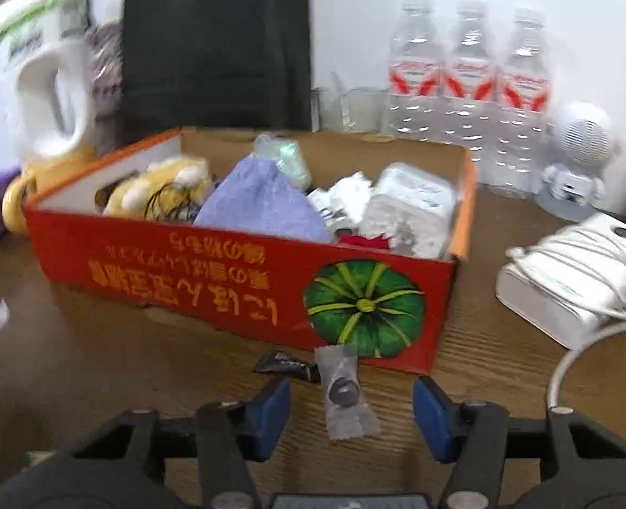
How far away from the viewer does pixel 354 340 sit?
0.638 ft

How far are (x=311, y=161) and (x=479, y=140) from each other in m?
0.19

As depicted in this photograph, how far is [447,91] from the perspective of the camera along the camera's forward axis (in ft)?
1.29

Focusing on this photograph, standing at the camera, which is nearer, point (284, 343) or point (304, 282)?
point (304, 282)

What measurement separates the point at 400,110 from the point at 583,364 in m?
0.34

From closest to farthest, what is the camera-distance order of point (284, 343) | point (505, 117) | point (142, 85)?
point (284, 343) < point (505, 117) < point (142, 85)

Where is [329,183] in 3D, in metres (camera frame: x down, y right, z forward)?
(-0.070, 0.015, 0.396)

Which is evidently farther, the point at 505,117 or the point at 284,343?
the point at 505,117

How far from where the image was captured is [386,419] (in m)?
0.17

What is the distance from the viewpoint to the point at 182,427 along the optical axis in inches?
3.41

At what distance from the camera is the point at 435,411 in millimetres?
100

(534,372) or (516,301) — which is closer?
(534,372)

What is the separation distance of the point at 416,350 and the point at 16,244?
0.44 m

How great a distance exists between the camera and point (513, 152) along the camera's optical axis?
0.40m

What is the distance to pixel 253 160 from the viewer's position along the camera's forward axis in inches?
13.34

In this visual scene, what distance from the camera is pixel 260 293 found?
0.20 metres

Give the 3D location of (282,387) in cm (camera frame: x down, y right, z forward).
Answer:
(4.0, -1.0, 11.6)

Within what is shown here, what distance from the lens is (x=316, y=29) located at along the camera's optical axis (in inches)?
18.35

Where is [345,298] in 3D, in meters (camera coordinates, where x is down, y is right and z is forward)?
(0.020, 0.015, 0.184)

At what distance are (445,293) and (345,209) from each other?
182mm

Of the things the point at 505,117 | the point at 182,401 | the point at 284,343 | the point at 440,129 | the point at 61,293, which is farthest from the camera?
the point at 440,129

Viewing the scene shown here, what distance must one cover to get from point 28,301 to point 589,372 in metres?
0.41

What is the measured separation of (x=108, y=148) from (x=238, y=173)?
1.212 feet
